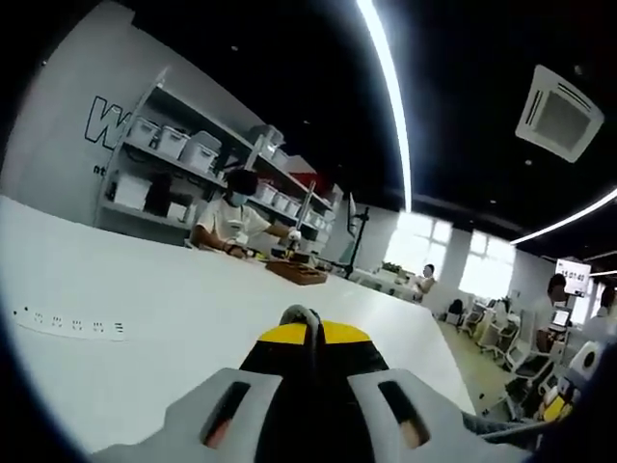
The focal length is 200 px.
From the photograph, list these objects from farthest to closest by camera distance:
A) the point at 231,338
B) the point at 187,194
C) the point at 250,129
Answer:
the point at 250,129
the point at 187,194
the point at 231,338

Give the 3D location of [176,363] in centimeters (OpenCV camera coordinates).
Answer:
(-19.2, 18.6, 19.5)

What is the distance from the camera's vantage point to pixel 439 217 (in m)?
4.876

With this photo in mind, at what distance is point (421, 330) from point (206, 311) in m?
0.856

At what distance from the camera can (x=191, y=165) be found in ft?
5.152

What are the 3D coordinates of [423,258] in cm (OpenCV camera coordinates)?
(306.6, 71.5, 498.8)

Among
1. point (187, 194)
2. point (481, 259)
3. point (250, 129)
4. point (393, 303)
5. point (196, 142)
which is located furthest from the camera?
point (481, 259)

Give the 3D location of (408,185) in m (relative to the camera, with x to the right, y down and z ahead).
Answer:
(1.889, -0.913, 3.631)

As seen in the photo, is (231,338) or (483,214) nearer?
(231,338)

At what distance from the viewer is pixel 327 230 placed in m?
4.943

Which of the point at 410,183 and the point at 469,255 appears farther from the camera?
the point at 469,255

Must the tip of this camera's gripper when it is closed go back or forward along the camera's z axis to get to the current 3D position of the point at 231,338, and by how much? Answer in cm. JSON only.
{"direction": "forward", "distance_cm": 20.9}

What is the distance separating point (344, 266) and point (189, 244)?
1399 mm

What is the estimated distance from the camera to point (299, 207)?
3.640m

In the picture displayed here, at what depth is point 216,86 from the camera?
197.7cm

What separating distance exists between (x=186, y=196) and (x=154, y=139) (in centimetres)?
87.2

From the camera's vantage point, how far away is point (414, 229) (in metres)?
5.248

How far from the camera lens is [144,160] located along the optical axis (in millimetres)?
1480

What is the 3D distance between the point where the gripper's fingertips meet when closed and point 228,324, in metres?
0.343

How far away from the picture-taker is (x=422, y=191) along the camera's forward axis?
4.072 metres

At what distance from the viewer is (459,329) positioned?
3.699 meters

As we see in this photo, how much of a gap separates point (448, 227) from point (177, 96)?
6.338 m

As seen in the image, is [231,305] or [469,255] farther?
[469,255]

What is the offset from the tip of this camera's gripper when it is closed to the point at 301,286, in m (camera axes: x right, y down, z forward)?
(-0.052, 0.219, 0.853)

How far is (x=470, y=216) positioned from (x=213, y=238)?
5253mm

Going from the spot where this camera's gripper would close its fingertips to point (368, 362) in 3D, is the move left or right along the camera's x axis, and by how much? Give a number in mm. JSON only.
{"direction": "right", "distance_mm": 26}

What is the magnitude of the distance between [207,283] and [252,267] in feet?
1.505
